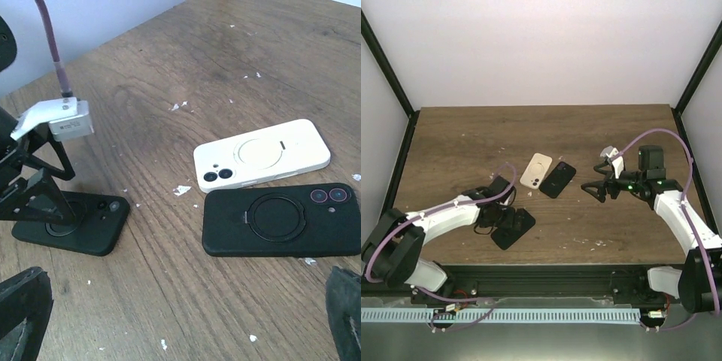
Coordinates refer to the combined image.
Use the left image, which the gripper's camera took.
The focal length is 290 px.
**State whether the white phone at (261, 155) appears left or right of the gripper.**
Easy: right.

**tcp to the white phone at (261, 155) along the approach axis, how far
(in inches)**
10.0 in along the approach axis.

